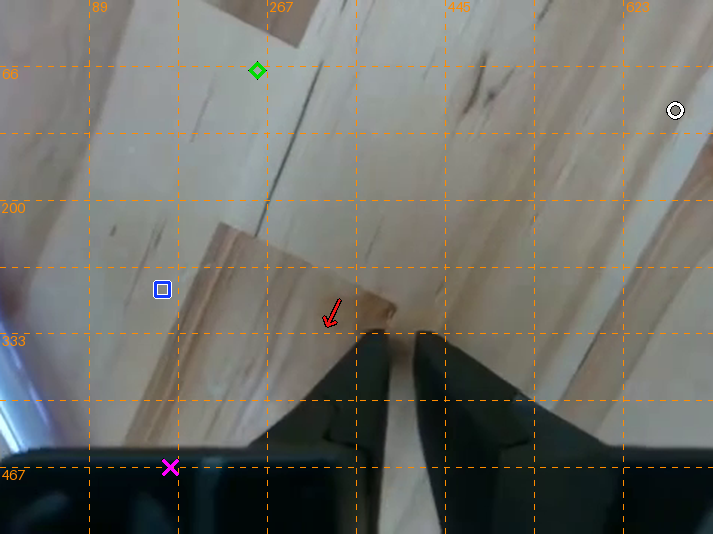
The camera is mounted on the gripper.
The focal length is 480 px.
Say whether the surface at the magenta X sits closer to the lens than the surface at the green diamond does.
yep

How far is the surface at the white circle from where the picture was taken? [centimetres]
10.1 cm

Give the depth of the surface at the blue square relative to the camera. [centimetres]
10.6 cm

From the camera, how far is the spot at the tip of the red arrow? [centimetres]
10.7 cm

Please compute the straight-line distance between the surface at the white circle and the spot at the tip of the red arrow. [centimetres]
8.8 cm

